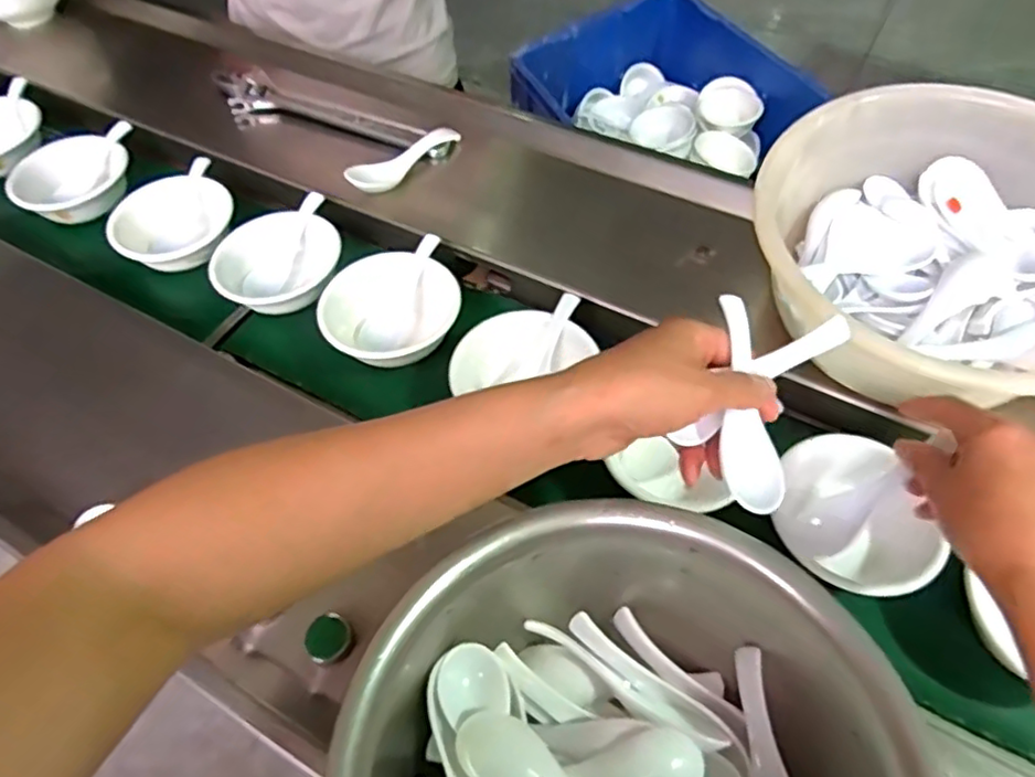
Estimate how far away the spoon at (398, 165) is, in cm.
67.1
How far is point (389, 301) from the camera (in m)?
0.557
